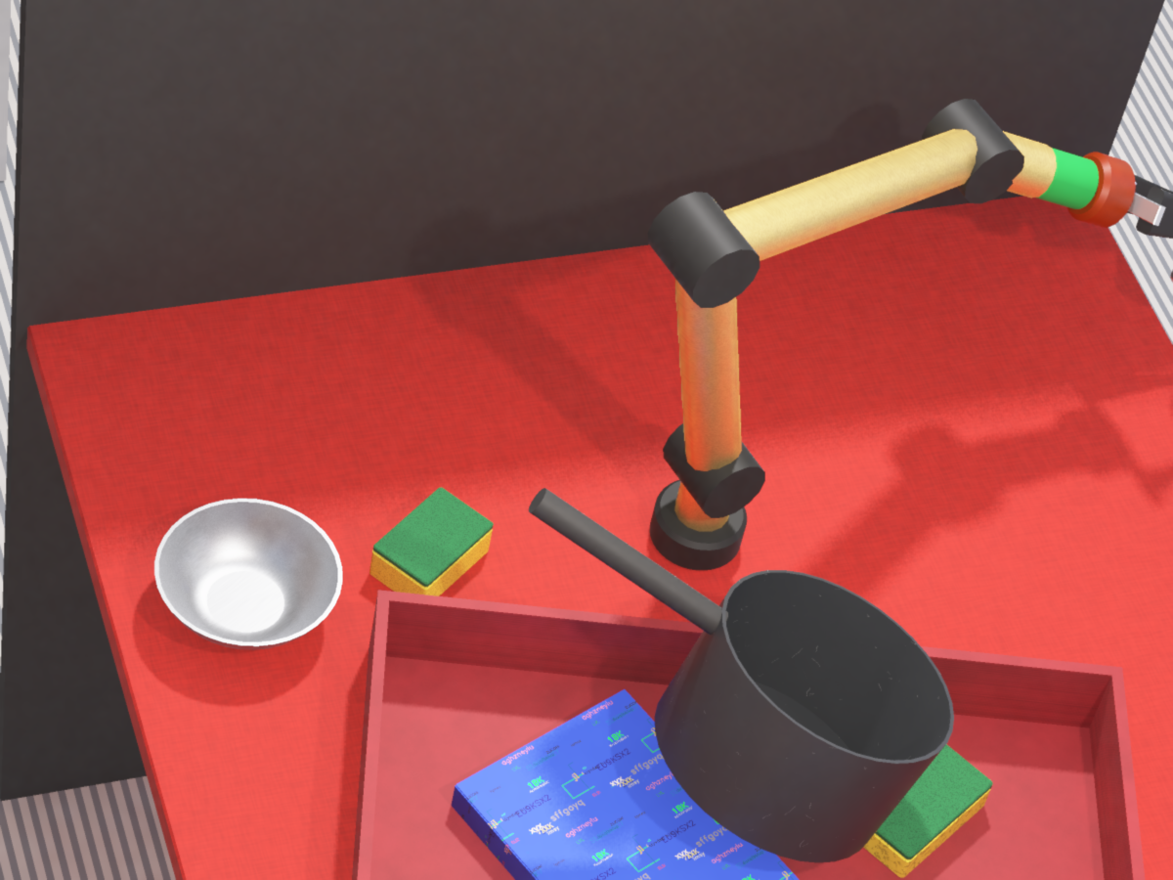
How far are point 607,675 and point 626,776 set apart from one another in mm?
117

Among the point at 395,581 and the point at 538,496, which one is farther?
the point at 395,581

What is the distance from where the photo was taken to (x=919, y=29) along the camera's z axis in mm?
2997

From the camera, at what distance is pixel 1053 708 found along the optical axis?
9.174 feet

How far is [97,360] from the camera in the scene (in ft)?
9.588

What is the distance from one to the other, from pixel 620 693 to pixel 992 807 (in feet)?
1.020

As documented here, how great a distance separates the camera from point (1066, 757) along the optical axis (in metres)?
2.793

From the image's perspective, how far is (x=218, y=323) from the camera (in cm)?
297.0

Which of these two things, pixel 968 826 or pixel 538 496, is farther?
pixel 968 826

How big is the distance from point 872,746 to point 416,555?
1.307 ft

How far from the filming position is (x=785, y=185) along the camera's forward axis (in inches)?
122.14

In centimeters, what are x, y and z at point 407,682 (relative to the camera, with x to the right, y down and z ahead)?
(-14.3, 19.3, 274.5)

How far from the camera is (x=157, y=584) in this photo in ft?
8.929

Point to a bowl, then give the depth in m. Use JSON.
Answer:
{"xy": [248, 573], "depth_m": 2.792}

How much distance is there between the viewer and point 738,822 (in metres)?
2.572

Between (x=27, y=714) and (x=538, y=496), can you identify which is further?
(x=27, y=714)

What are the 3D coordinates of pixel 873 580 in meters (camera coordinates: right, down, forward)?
(0.240, 0.117, 2.889)

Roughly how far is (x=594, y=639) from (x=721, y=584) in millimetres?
167
